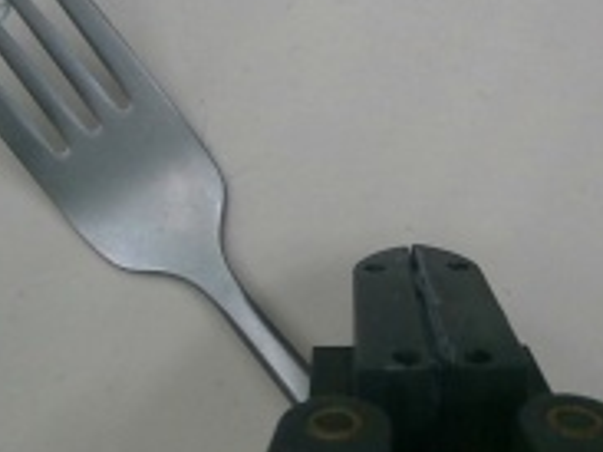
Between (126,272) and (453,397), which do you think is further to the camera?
(126,272)

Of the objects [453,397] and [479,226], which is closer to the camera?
[453,397]

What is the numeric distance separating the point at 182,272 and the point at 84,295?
0.015 meters

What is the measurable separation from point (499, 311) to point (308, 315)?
0.037 metres

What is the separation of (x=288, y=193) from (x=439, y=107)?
1.17 inches

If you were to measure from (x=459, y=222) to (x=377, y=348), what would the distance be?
45mm

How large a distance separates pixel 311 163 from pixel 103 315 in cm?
4.0

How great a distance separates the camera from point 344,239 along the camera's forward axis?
11.5 cm

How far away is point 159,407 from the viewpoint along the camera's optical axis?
109 mm

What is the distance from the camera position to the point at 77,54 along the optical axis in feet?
0.396

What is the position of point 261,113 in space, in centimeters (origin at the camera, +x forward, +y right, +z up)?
(11.9, -0.6, 1.8)

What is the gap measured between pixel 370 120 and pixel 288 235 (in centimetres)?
2.4

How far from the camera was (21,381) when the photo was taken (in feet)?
0.358

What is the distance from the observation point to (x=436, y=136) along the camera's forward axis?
0.119 metres

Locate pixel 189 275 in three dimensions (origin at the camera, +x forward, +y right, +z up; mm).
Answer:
(113, -17, -8)

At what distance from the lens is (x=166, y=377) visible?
0.360 feet

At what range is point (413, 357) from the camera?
76 millimetres

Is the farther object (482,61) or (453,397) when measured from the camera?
(482,61)

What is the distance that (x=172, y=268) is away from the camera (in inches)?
4.46

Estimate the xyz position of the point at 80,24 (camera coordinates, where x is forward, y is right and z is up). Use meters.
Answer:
(0.122, -0.036, 0.033)

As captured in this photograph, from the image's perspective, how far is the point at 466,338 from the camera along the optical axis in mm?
78
